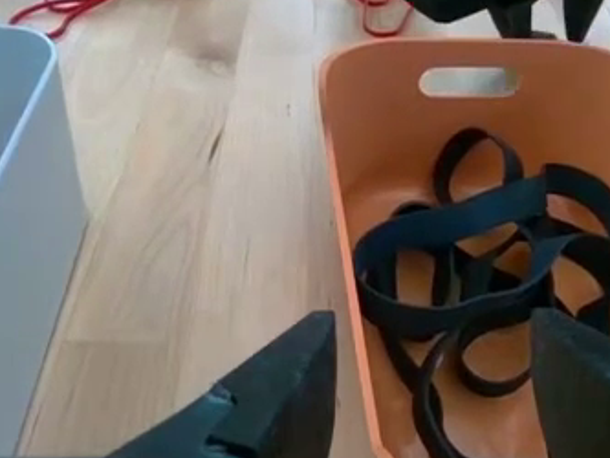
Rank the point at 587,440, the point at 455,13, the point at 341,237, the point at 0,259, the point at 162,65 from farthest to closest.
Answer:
the point at 162,65 > the point at 455,13 > the point at 341,237 > the point at 0,259 > the point at 587,440

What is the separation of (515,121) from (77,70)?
256 millimetres

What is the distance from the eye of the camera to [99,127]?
333 mm

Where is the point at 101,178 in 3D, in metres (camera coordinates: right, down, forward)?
(-0.099, -0.025, 0.305)

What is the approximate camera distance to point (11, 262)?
194 mm

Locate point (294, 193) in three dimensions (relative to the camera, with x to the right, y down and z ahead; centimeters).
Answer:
(-0.5, -1.8, 30.0)

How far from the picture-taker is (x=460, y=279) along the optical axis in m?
0.24

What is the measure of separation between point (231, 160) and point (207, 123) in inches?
1.34

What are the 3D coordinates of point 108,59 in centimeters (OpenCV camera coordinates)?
(-11.8, -10.3, 38.0)

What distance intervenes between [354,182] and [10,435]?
17.1cm

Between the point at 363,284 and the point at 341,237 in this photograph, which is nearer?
the point at 341,237

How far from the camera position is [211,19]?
16.55 inches

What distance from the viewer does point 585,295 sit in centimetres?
24.8

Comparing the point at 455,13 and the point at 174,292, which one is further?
the point at 455,13

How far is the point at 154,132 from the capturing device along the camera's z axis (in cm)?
33.0

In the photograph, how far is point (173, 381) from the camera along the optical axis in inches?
8.94

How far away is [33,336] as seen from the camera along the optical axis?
8.57 inches

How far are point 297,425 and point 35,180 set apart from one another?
0.17 metres

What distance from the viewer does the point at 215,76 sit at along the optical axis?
0.37 m

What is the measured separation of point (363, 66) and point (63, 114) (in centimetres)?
12.0

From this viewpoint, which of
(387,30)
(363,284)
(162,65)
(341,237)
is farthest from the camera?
(387,30)

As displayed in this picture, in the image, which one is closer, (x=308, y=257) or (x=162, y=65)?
(x=308, y=257)
